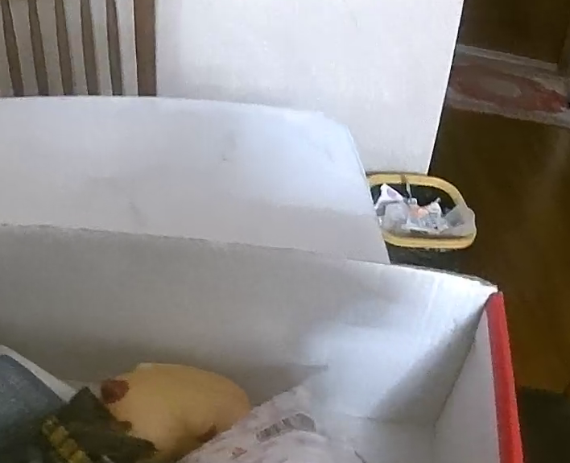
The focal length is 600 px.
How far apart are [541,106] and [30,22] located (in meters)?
2.01

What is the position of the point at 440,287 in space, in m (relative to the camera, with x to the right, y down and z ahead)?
(0.065, 0.022, 0.243)

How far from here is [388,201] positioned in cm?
121.6

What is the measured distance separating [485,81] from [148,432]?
8.156 feet

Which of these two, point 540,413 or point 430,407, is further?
point 540,413

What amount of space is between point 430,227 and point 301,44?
43.6 centimetres

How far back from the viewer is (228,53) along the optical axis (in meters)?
1.15

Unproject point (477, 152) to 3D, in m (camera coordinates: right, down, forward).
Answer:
(0.661, -0.287, 1.986)

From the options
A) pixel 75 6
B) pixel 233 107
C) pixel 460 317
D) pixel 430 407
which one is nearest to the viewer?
pixel 460 317

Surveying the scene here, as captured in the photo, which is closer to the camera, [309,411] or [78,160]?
[309,411]

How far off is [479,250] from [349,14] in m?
0.78

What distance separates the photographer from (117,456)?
0.20m

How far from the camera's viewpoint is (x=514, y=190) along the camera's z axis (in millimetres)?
1838

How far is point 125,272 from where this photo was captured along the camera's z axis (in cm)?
25.4

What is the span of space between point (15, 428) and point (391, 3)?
1.06m

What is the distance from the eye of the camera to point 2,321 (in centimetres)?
27.5

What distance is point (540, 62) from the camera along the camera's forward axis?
2655 millimetres

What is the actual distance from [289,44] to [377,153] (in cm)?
31.6

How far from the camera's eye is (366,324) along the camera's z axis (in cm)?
26.1

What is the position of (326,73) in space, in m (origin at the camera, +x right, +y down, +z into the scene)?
(0.086, -0.320, 1.182)

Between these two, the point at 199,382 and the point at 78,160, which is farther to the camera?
the point at 78,160

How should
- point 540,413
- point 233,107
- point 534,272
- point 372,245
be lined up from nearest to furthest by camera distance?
point 372,245 < point 233,107 < point 540,413 < point 534,272

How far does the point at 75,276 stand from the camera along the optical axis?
0.26m
